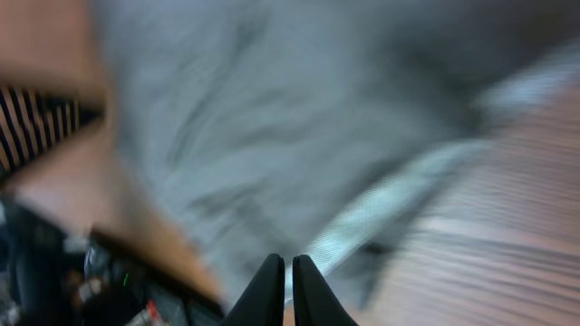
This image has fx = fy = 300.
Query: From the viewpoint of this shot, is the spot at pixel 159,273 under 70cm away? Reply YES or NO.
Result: YES
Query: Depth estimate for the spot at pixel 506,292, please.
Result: approx. 16.5cm
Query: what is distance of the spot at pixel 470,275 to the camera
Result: approx. 17.2cm
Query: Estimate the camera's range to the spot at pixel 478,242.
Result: approx. 16.2cm
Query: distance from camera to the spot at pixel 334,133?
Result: approx. 18.4cm
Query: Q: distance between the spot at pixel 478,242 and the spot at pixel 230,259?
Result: approx. 22.4cm
